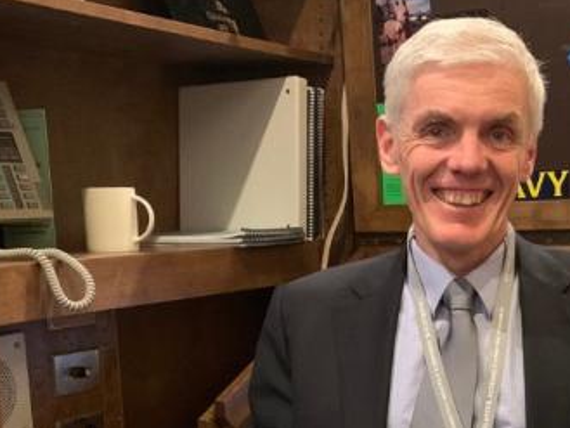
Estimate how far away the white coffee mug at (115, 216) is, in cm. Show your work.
Endpoints: (84, 220), (156, 220)
True size: about 13.3 cm
Apparent size = 156 - 84 = 72 px
Focal length: about 890 px
Depth = focal length * true size / apparent size = 890 * 13.3 / 72 = 164.4 cm
